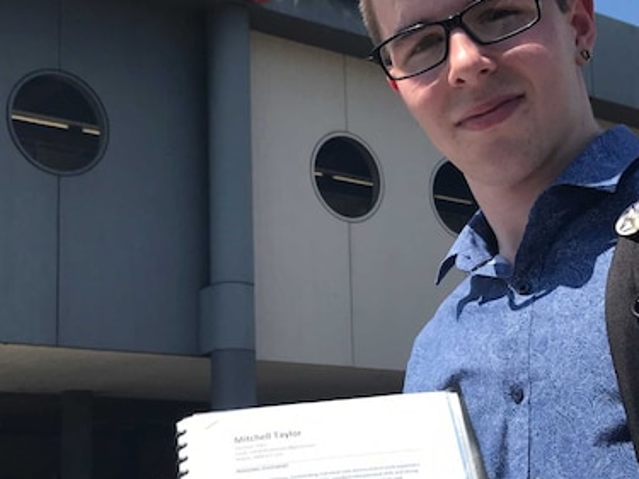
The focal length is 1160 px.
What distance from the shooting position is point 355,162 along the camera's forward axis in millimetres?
20366

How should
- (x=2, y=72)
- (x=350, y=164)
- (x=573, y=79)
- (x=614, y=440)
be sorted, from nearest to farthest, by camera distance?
(x=614, y=440) < (x=573, y=79) < (x=2, y=72) < (x=350, y=164)

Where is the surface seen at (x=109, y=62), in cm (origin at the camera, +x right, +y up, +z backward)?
(-324, 274, -1794)

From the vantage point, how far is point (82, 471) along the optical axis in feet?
71.3

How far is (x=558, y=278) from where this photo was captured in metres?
1.70

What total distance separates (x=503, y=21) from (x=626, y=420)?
642 mm

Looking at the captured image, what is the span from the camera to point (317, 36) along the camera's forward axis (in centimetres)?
1954

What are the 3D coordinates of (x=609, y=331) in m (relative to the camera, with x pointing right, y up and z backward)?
(0.36, -0.11, -1.45)

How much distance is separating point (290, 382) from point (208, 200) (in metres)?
5.41

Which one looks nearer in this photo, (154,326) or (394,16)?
(394,16)

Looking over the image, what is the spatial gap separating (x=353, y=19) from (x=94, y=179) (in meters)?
5.16

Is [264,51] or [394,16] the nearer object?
[394,16]

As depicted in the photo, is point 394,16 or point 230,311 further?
point 230,311

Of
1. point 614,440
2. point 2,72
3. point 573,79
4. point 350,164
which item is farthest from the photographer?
point 350,164

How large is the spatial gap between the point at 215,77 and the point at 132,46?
1.39 meters

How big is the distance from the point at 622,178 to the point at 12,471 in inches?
1164

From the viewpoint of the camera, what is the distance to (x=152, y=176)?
18101mm

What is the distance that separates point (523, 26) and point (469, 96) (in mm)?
132

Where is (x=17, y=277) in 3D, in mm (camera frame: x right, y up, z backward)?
(-4289, -532, -16485)

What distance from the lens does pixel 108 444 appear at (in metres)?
27.4

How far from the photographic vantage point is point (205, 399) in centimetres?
2514

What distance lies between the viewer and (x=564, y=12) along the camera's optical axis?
6.02ft

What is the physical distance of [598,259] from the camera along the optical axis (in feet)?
5.34
